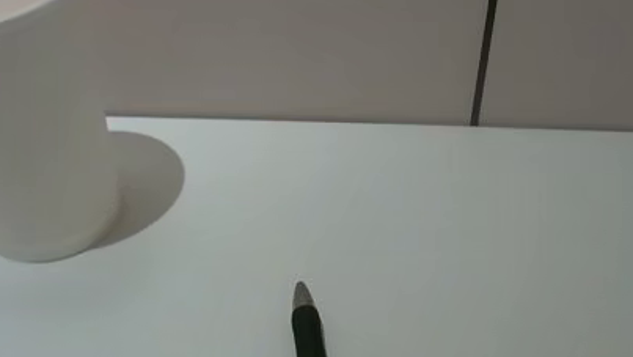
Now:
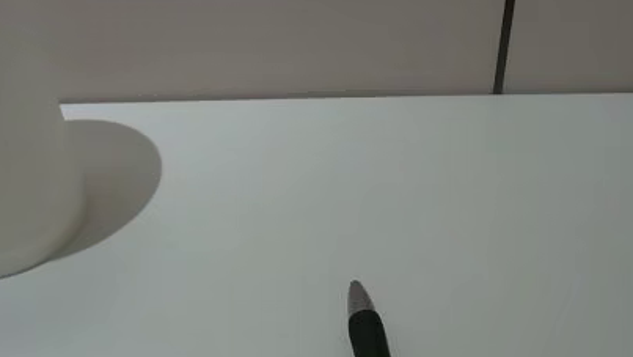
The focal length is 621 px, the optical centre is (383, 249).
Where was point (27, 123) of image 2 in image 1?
[82, 136]
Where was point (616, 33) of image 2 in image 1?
[579, 79]
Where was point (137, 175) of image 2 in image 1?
[163, 181]
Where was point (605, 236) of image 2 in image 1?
[555, 252]
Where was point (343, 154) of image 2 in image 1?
[339, 172]
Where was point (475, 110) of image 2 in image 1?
[455, 139]
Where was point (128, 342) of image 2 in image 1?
[152, 319]
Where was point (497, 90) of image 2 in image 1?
[474, 122]
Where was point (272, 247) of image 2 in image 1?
[275, 247]
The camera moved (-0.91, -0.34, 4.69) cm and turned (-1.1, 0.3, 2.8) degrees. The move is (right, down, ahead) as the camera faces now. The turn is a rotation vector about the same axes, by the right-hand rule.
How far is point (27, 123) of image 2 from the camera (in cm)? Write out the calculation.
In image 1: (82, 136)
Lens distortion: small
Without the rotation = (82, 136) rotated by (1.1, -0.3, -2.8) degrees = (71, 138)
Parallax in x = 71 - 27 = 44 px
Pixels from centre = 71 - 383 = -312 px
Depth = (focal length * move right - pixels from centre * move ahead) / parallax = (621 * (-0.91) - (-312) * 4.69) / 44 = (-565.11 - (-1463.28)) / 44 = 898.17 / 44 = 20.4 cm
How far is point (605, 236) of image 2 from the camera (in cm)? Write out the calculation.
In image 1: (555, 252)
Lens distortion: small
Without the rotation = (555, 252) rotated by (1.1, -0.3, -2.8) degrees = (551, 232)
Parallax in x = 551 - 605 = -54 px
Pixels from centre = 551 - 383 = 168 px
Depth = (focal length * move right - pixels from centre * move ahead) / parallax = (621 * (-0.91) - 168 * 4.69) / (-54) = (-565.11 - 787.92) / (-54) = -1353.03 / (-54) = 25.1 cm
